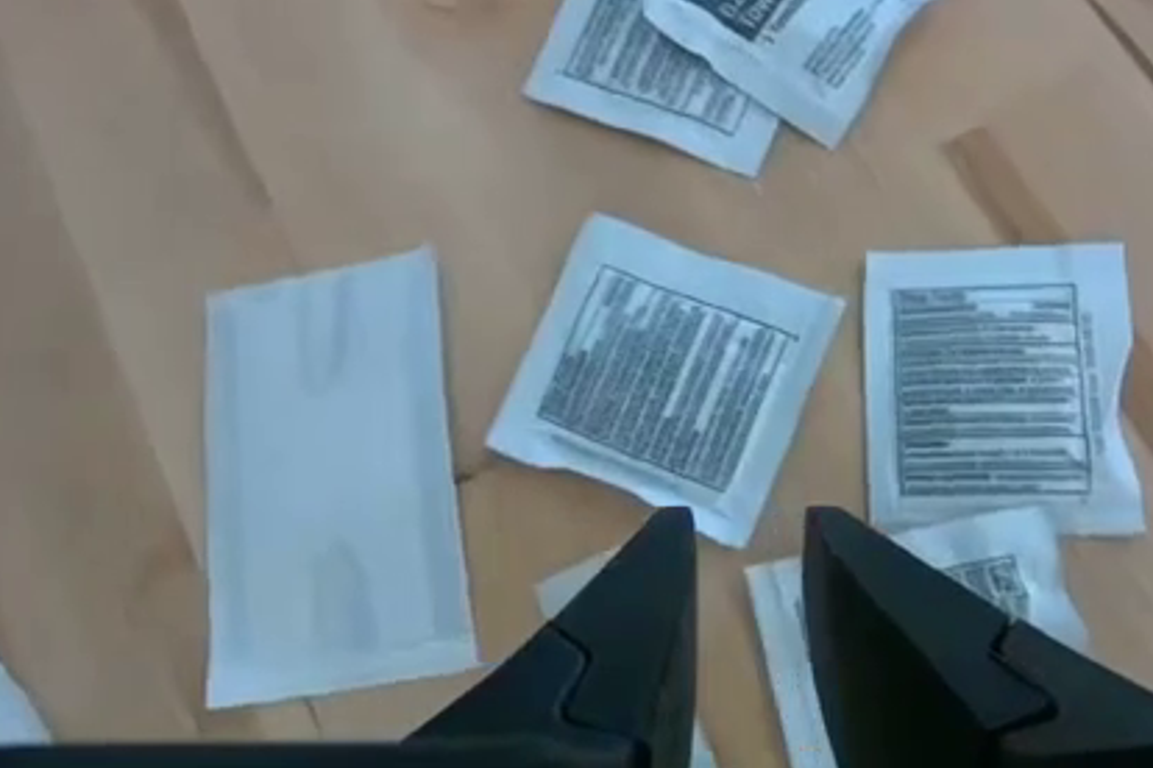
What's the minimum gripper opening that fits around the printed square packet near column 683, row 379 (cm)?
~5.6 centimeters
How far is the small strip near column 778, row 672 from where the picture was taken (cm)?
~16.7 centimeters
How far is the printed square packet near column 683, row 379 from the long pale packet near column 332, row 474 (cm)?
~7.5 centimeters
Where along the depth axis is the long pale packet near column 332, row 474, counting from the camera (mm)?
~188 millimeters
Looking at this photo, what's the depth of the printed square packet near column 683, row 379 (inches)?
~7.1 inches
